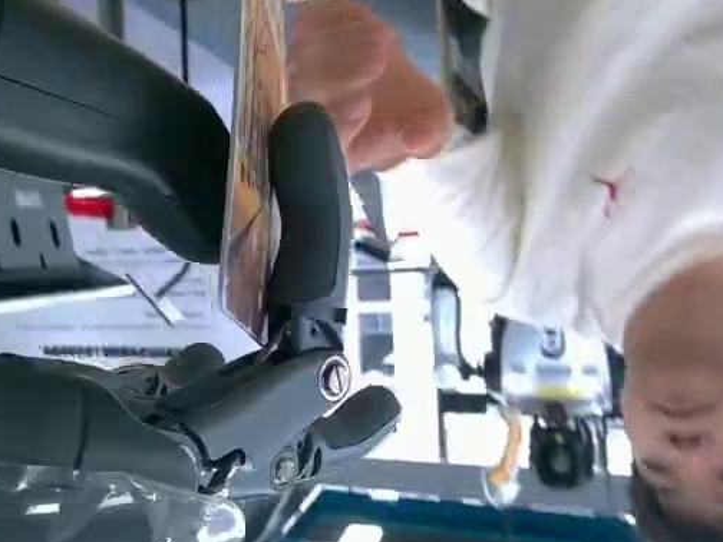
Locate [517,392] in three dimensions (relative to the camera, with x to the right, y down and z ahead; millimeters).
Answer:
(420, 334, 1807)

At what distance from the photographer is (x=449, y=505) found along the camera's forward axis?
13.389 ft

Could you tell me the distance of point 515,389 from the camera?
180.7 centimetres

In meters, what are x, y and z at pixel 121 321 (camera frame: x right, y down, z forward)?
(-1.842, 0.392, 4.556)

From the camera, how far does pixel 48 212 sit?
105.4 centimetres

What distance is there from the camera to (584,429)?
1.862 metres

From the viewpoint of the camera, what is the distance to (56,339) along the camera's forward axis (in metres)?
4.549

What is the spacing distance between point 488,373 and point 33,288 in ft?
4.310

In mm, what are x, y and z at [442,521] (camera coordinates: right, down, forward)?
(495, 1592, 4102)

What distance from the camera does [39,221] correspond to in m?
1.028

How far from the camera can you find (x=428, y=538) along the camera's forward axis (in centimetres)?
400.8

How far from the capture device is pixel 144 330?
4.548 m

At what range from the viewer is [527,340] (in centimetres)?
179.9

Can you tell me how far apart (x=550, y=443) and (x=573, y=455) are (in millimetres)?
66
